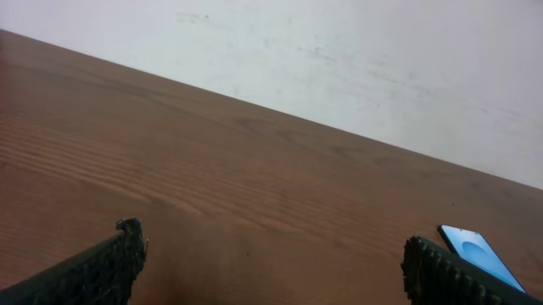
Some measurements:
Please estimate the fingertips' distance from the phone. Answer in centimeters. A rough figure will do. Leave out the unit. 43
